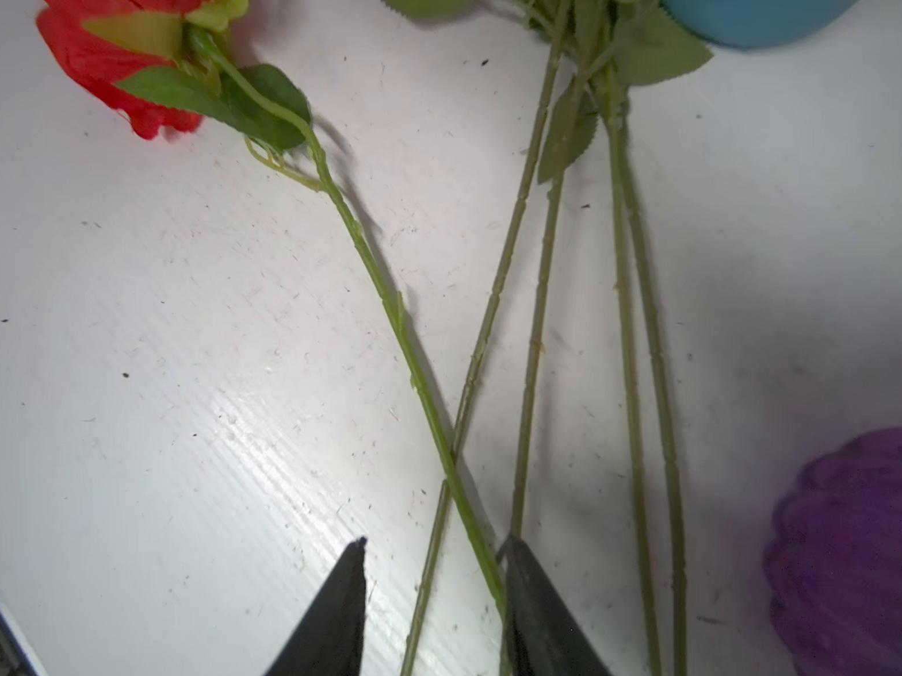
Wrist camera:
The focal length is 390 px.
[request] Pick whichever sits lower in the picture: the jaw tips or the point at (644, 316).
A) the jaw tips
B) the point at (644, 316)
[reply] A
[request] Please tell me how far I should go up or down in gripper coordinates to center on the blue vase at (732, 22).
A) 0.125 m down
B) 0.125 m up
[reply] B
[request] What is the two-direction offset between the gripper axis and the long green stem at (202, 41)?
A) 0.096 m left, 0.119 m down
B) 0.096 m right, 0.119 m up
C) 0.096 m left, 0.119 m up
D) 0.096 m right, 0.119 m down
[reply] C
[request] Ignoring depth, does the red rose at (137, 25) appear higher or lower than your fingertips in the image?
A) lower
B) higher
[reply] B
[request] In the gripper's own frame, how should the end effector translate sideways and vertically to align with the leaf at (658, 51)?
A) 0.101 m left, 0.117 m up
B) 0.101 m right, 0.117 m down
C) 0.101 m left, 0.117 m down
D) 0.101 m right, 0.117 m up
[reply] D
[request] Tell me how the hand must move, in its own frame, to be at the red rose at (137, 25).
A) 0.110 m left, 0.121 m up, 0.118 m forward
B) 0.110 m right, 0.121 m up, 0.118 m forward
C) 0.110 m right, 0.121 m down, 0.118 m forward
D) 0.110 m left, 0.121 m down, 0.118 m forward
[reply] A
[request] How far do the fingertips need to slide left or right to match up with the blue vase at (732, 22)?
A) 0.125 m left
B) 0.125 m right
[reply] B
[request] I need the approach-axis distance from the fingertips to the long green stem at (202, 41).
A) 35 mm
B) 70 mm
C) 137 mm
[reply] C
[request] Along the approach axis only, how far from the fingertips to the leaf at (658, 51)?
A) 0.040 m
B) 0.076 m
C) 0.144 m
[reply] C
